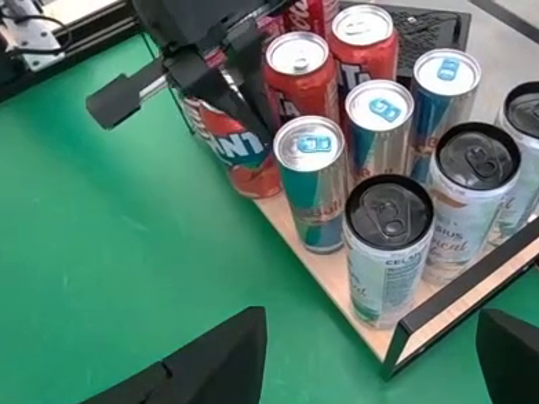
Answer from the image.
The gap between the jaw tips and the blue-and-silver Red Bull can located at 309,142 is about 9.8 inches.
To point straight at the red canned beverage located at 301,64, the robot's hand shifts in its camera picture up.
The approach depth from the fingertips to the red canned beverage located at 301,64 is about 12.8 inches.
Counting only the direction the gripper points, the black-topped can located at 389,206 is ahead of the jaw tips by 6.6 inches.
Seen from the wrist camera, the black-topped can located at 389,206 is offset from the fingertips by 1.0 inches to the right.
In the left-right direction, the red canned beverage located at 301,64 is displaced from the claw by 1.5 inches to the left.
